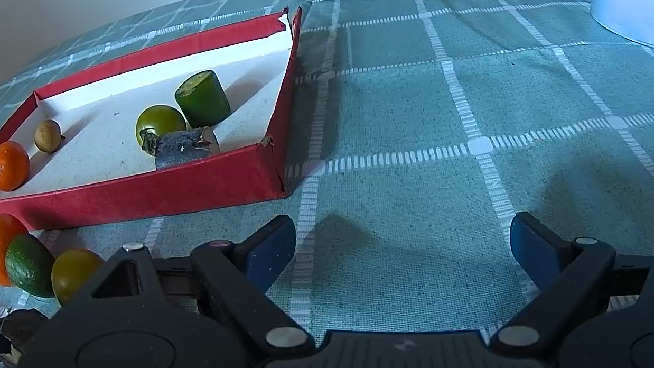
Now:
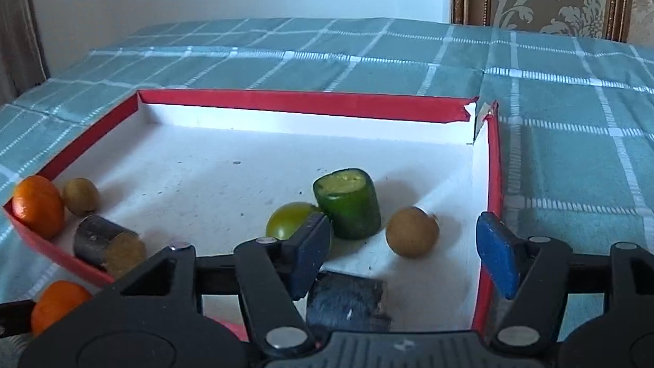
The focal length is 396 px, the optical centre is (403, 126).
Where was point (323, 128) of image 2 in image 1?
[177, 70]
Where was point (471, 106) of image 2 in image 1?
[284, 17]
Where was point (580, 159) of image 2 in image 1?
[387, 38]
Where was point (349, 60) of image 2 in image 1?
[200, 23]
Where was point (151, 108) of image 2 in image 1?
[47, 102]
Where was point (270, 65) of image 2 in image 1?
[137, 46]
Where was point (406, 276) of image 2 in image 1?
[239, 139]
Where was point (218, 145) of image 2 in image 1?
[102, 108]
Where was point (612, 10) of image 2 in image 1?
out of view
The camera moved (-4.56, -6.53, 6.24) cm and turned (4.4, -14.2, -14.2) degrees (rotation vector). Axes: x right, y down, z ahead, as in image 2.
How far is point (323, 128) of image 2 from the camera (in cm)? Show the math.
Same point in image 1: (177, 70)
Lens distortion: too large to triangulate
Depth by eye ≈ 29.4 cm
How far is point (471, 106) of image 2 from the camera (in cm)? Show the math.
Same point in image 1: (284, 17)
Lens distortion: too large to triangulate
Depth by eye ≈ 27.3 cm
